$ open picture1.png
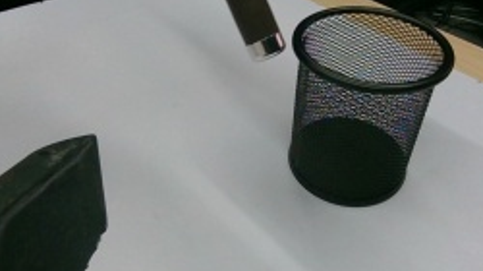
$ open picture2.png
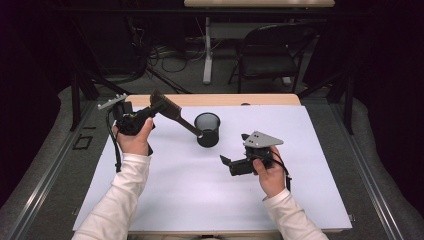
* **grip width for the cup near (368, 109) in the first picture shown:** 3 inches
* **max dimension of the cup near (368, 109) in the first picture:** 5 inches
